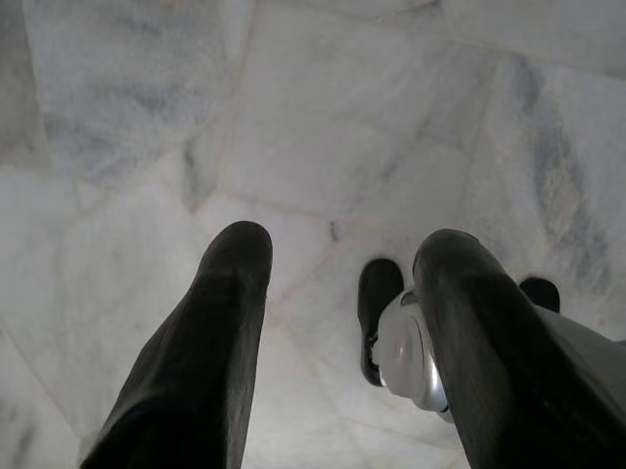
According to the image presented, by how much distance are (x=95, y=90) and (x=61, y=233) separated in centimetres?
23.5

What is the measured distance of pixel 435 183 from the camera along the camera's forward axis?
0.610 metres

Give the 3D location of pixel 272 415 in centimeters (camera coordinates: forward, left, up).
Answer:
(64.2, 7.1, -29.3)

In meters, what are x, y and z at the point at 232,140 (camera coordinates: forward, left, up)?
(0.619, 0.130, 0.147)

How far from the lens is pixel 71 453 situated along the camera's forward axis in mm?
666

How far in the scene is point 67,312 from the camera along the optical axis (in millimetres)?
653

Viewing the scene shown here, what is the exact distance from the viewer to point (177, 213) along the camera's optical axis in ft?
2.070

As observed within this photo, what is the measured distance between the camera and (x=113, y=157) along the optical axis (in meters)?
0.629

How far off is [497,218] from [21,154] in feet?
2.490

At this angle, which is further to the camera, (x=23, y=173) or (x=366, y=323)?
(x=23, y=173)

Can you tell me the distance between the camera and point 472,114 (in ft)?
1.977

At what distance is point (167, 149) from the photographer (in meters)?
0.624

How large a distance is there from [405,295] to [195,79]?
46.2 cm

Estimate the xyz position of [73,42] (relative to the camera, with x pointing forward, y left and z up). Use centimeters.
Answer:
(61.8, 37.8, 30.0)

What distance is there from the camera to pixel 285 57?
609 millimetres

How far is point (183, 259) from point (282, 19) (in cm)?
40.3

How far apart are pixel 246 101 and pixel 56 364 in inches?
21.08

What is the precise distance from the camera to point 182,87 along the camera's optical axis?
24.27 inches

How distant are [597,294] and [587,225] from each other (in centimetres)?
10.8
